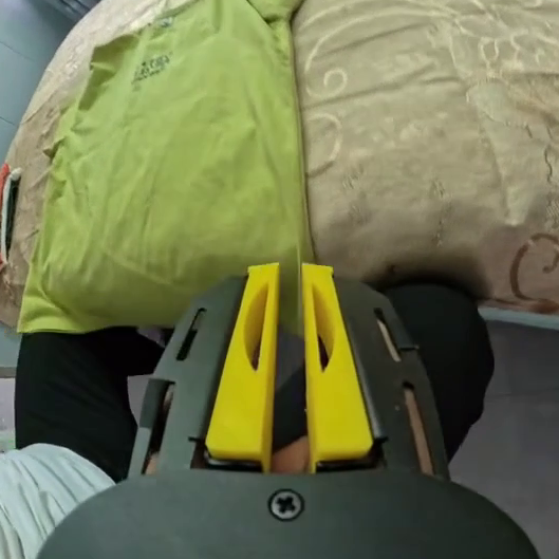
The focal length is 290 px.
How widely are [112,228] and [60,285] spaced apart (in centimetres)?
22.3

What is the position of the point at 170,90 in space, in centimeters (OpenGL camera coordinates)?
(-20.2, 34.3, -45.7)

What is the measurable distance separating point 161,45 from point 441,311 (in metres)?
0.762

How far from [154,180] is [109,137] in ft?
0.787

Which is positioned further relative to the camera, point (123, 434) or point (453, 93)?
point (123, 434)

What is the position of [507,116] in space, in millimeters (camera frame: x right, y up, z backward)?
(226, 165, -214)

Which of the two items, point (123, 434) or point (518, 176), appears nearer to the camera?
point (518, 176)

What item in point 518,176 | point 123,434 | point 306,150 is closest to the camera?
point 518,176

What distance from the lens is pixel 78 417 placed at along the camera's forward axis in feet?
1.417

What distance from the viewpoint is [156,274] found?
38.8 centimetres

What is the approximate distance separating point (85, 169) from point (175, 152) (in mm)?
303

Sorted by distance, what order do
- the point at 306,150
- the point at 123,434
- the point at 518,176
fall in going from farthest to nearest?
the point at 123,434 → the point at 306,150 → the point at 518,176

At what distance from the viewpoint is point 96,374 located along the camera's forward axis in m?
0.527

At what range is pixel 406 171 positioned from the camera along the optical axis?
0.825 ft

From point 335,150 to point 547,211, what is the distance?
22.0 cm

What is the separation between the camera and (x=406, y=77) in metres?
0.272

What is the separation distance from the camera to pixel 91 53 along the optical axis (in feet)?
2.611

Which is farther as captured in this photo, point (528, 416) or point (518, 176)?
point (528, 416)

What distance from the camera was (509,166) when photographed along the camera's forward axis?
0.690ft

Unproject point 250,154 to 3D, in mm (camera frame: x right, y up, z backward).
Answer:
(-36, 152, -343)

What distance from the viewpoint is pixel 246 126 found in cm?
35.8

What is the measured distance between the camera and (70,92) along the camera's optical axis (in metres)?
0.772

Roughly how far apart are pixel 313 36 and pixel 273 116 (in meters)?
0.160
